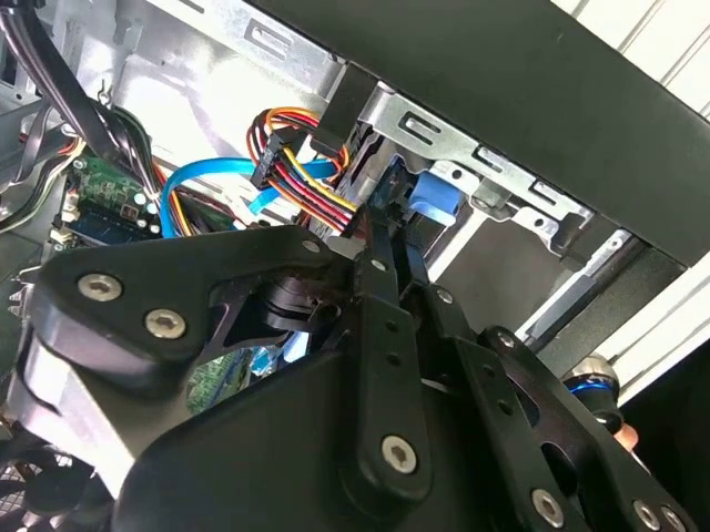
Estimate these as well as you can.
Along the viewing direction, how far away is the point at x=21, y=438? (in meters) 0.338m
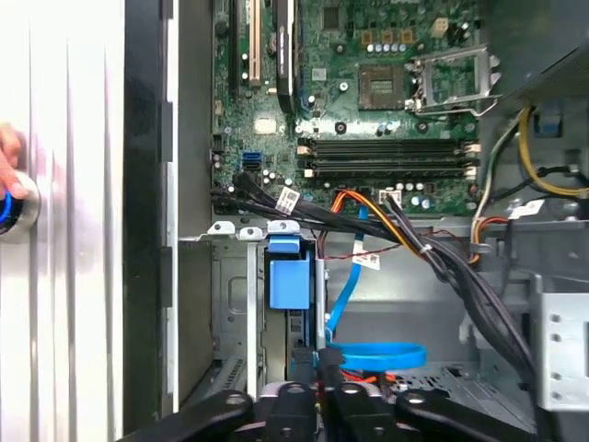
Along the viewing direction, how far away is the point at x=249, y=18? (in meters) 0.337m
